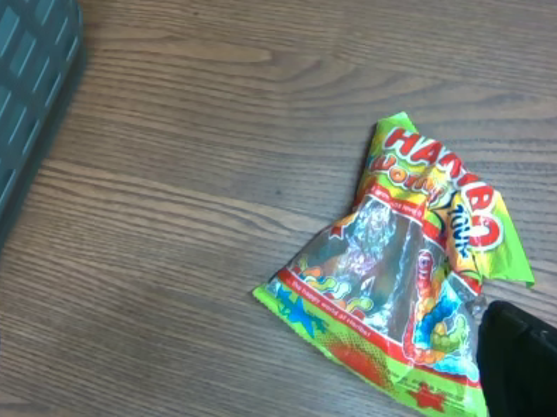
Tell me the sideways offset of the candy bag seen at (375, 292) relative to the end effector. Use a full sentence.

Laterally, the candy bag seen at (375, 292) lies away from the gripper tips by 8.4 cm right.

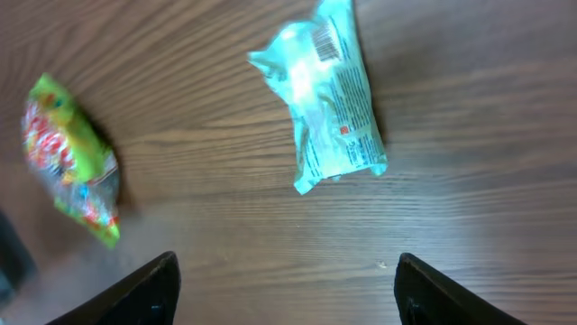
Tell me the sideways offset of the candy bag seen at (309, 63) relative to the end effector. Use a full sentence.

Laterally, the candy bag seen at (309, 63) lies away from the gripper tips by 1.5 cm right.

